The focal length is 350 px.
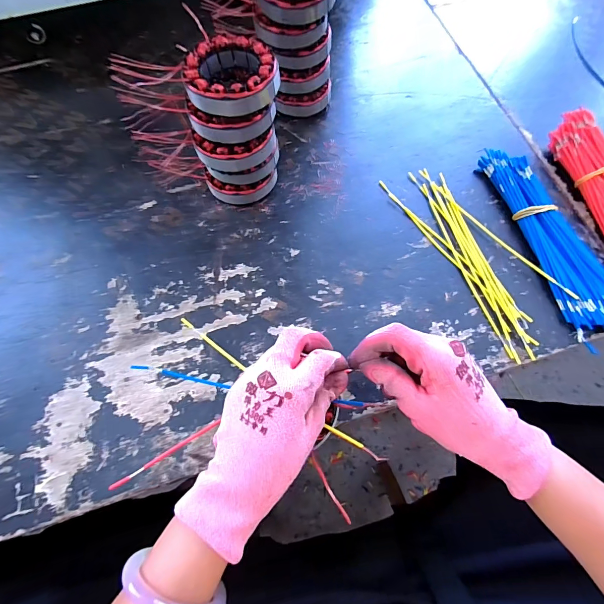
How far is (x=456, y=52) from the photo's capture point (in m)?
0.509

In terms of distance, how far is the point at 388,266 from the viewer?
0.394 m

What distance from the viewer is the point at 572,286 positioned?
356 mm

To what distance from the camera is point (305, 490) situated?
0.812 meters

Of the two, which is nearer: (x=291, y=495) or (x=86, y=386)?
(x=86, y=386)

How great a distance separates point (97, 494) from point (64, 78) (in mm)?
579

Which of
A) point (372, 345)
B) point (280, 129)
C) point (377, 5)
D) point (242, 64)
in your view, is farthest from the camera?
point (377, 5)

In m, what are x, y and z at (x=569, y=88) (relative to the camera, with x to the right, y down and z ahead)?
(0.403, -0.322, 0.474)

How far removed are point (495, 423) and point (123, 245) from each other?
423mm

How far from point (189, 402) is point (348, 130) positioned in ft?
1.311

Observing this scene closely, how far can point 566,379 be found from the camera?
856mm

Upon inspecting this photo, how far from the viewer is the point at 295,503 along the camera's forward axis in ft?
2.632

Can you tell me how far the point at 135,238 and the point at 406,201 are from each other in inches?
13.27

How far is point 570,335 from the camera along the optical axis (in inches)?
13.85

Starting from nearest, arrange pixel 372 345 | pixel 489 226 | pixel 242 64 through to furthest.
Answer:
pixel 372 345 → pixel 242 64 → pixel 489 226

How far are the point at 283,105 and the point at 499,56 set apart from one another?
0.359 m

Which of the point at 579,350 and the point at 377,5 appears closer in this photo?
the point at 377,5

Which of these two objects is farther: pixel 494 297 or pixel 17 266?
pixel 17 266

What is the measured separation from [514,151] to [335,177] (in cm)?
24.2

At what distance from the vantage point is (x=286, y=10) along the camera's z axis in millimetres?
355

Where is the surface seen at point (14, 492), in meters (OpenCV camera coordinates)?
(-0.248, 0.163, 0.330)

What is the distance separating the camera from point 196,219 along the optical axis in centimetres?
43.3

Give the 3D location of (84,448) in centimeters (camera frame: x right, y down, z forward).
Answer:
(-19.7, 13.2, 34.1)
